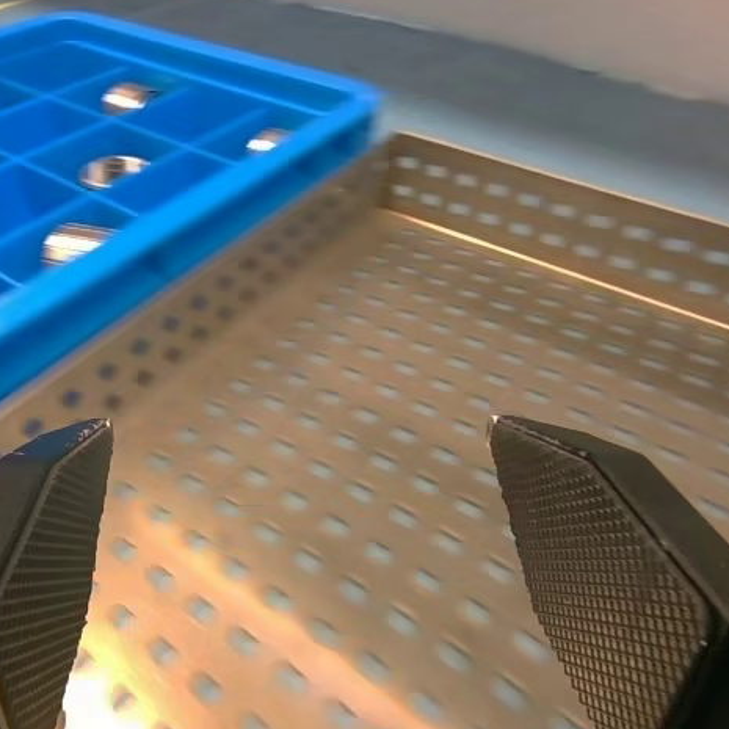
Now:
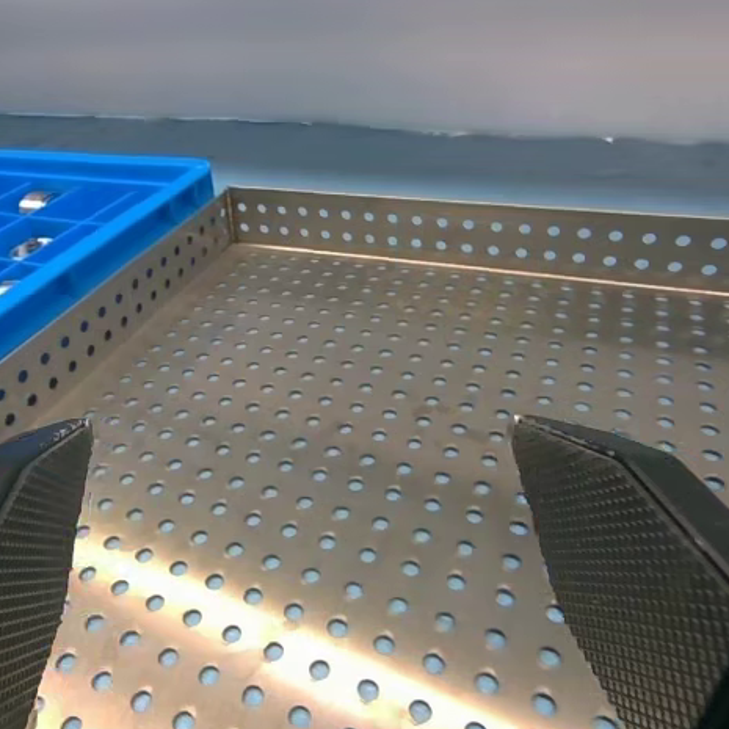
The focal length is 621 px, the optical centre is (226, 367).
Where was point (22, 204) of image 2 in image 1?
[111, 99]
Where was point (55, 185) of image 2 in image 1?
[159, 80]
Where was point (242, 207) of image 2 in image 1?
[404, 163]
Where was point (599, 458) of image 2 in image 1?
on the gripper
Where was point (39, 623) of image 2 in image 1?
on the gripper
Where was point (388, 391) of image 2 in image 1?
hidden
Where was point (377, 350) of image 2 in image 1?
hidden
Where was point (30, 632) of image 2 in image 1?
on the gripper
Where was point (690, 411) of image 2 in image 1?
out of view
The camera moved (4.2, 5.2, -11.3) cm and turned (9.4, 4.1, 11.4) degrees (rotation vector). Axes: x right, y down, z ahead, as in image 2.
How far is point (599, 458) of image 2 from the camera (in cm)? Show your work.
In image 1: it moves with the camera, so can't triangulate
Depth ≈ 7.9 cm
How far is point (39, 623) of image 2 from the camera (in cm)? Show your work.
In image 1: it moves with the camera, so can't triangulate
Depth ≈ 7.7 cm
